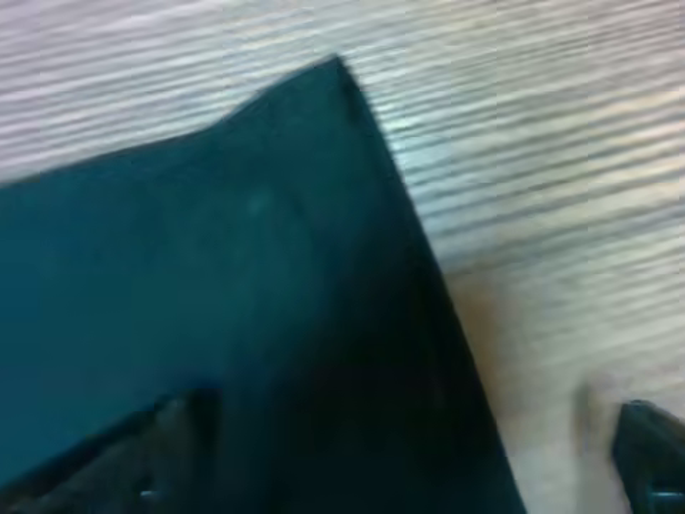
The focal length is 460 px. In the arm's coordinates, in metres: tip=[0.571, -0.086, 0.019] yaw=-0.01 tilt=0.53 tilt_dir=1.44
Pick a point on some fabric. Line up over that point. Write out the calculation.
Fabric: at (210, 257)
Going straight down, the gripper lands at: (394, 400)
Gap right in the picture ~ -0.048 m
Gap up in the picture ~ 0.036 m
Picture right, in the arm's axes = (cos(yaw), sin(yaw)) = (cos(-0.01), sin(-0.01)) = (1.000, -0.010)
Picture up, in the arm's axes = (-sin(yaw), cos(yaw)) = (0.010, 1.000)
Move = gap right * picture right + gap up * picture up = -0.048 * (1.000, -0.010) + 0.036 * (0.010, 1.000) = (-0.048, 0.036) m
Target = tip + move = (0.571, -0.086) + (-0.048, 0.036) = (0.523, -0.050) m
Distance to move = sqrt((-0.048)**2 + 0.036**2) = 0.060 m
Already lined up (within 0.02 m)? 0.060 >= 0.02, so no
